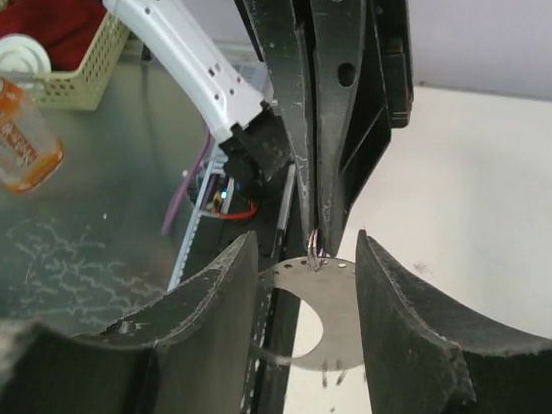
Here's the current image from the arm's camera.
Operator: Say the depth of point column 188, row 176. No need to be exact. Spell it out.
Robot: sixty-two centimetres
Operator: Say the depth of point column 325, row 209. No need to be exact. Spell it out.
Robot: nineteen centimetres
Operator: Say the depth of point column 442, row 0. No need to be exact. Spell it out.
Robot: sixty-four centimetres
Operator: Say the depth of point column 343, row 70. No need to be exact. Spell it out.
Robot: eighteen centimetres
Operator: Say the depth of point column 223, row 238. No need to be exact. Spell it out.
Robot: fifty-eight centimetres
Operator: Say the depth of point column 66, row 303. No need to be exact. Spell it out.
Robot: fifty-four centimetres
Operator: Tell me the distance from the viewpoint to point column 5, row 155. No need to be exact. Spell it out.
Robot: fifty-six centimetres
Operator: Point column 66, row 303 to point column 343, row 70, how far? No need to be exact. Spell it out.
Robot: forty-nine centimetres
